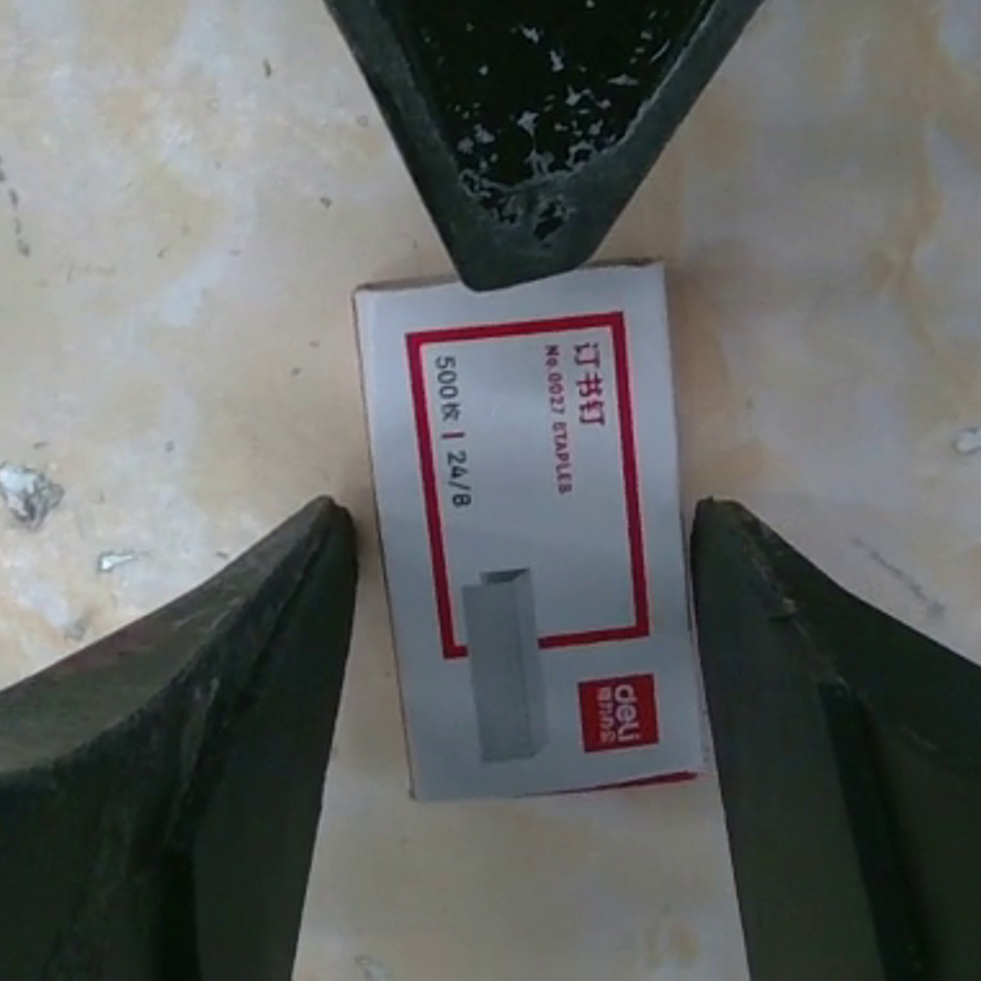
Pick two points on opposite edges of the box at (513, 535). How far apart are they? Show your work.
Actual size ≈ 3.8 cm
Edge pixels: (381, 548), (679, 519)
Size in the image = sqrt((679 - 381)^2 + (548 - 519)^2) = 299 px
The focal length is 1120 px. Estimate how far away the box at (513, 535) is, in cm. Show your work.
Depth = focal length * actual size / size in the image = 1120 * 3.8 / 299 = 14.2 cm
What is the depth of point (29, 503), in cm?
15.0
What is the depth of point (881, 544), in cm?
15.7
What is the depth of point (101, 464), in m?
0.149
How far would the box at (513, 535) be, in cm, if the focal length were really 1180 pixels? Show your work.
Depth = focal length * actual size / size in the image = 1180 * 3.8 / 299 = 15.0 cm
